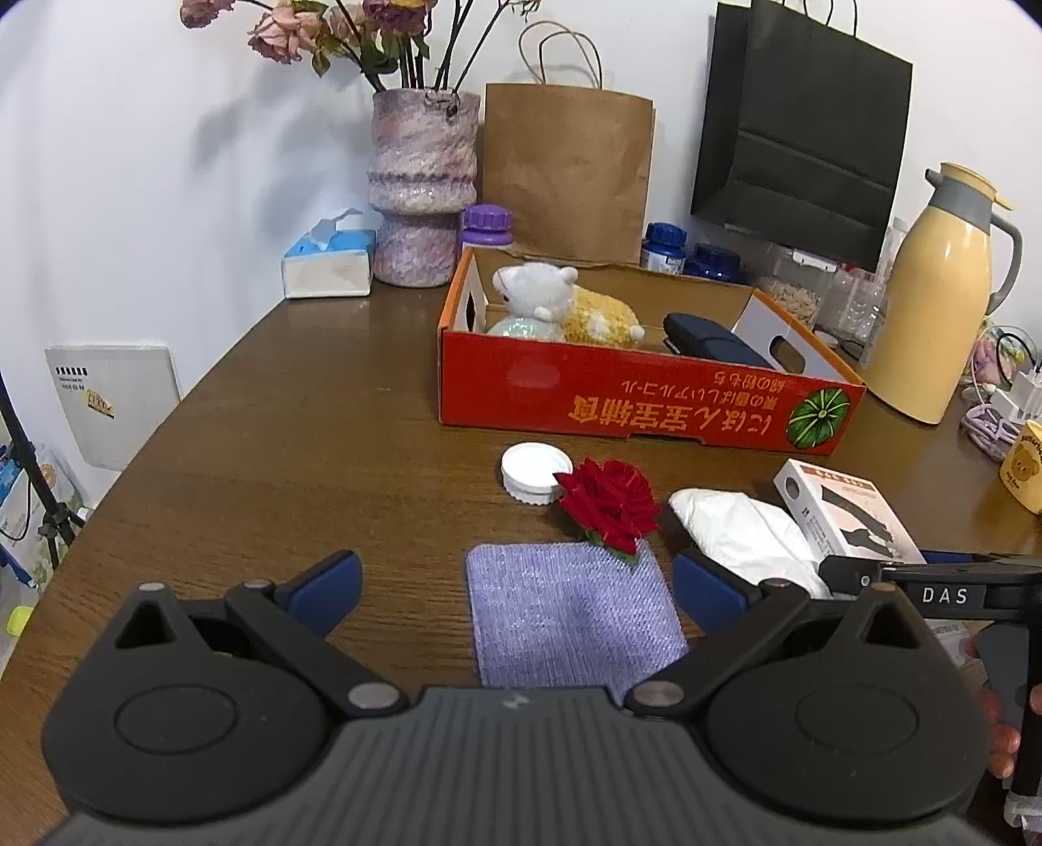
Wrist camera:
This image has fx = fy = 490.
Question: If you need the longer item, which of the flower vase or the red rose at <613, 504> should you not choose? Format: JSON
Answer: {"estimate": "the red rose"}

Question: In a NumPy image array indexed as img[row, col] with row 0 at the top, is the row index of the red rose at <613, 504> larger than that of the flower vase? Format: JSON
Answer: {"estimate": "yes"}

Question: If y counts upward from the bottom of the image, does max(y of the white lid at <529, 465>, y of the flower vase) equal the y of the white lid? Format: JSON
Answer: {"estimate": "no"}

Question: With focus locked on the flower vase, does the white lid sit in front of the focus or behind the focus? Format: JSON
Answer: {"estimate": "in front of the focus"}

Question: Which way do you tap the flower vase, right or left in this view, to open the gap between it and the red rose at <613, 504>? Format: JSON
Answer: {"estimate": "left"}

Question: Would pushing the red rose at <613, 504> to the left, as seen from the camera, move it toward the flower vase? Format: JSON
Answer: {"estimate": "yes"}

